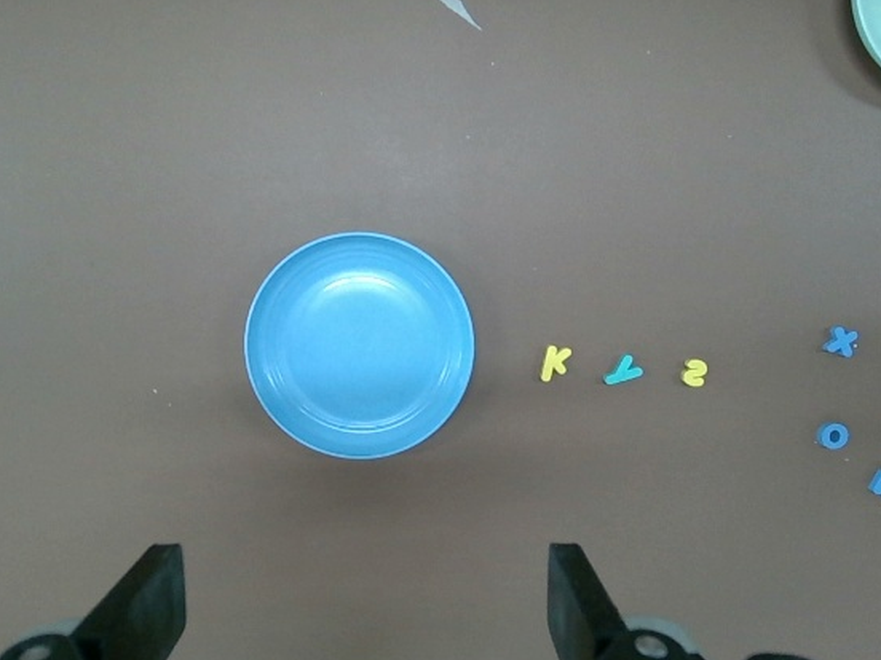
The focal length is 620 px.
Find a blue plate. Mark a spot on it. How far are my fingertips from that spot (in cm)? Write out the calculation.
Where the fingertips would meet: at (368, 557), depth ~ 16.4 cm
Blue plate: at (358, 324), depth ~ 54.9 cm
Ahead = object depth - fingertip depth = 54.9 - 16.4 = 38.5 cm
Right of the fingertips ~ -3.3 cm
Down from the fingertips ~ -6.2 cm
Distance = sqrt(ahead**2 + right**2 + down**2) = sqrt(38.5**2 + (-3.3)**2 + (-6.2)**2) = 39.1 cm
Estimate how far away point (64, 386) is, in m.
0.557
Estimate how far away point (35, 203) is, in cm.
53.8
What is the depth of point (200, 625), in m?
0.584
